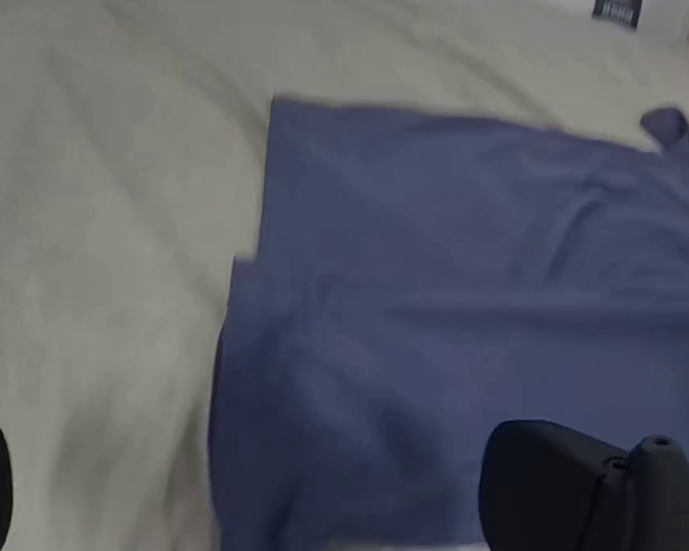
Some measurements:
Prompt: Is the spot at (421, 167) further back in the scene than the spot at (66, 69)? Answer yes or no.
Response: no

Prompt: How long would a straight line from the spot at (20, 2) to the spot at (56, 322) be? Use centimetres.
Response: Around 74.3 cm, point to point.

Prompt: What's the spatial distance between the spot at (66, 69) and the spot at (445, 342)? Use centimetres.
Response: Around 44.3 cm, point to point.

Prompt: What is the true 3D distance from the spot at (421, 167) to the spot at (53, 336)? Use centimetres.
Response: It comes to 25.9 cm.

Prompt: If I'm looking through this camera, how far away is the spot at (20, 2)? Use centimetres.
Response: The spot at (20, 2) sits about 55.8 cm away.

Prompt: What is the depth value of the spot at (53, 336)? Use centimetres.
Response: 19.5 cm or so.

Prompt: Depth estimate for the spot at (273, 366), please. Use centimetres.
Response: Close to 19.2 cm.

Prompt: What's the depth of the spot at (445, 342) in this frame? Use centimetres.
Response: The spot at (445, 342) sits about 21.5 cm away.

